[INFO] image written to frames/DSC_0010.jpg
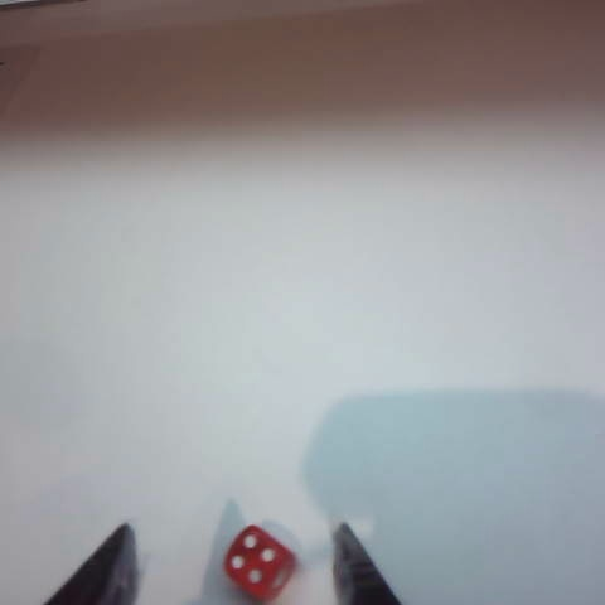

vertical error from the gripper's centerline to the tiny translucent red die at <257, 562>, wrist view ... down 33mm
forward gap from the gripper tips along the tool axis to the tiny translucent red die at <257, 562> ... 15mm
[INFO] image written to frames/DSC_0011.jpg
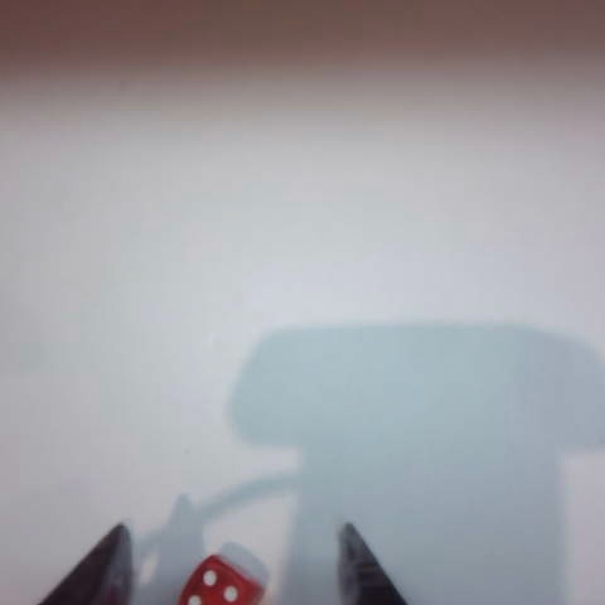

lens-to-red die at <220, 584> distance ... 111mm
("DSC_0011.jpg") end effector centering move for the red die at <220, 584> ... left 4mm / down 23mm
